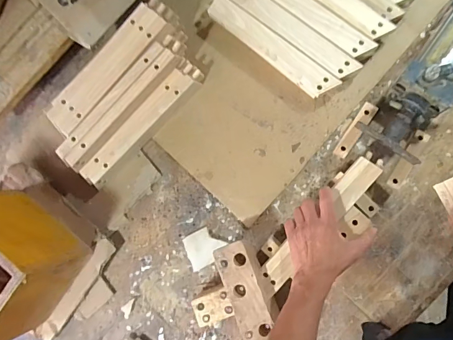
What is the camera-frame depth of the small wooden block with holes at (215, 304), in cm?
66.1
